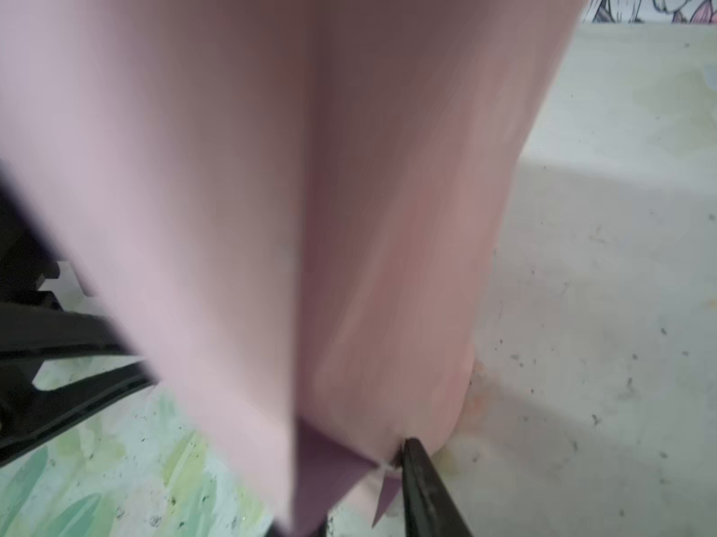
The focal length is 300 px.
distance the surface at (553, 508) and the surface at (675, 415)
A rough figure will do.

Around 7 centimeters, point to point.

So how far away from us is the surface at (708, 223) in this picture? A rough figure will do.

It's roughly 18 centimeters from the lens.

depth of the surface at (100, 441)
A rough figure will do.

Approximately 20 centimeters.

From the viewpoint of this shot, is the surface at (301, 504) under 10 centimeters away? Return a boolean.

True

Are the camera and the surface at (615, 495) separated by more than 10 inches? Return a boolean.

False

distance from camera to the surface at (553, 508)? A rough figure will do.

Around 13 centimeters.

